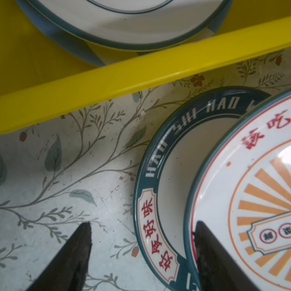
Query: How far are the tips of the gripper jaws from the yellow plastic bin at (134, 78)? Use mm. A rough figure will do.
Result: Around 73 mm to the yellow plastic bin at (134, 78).
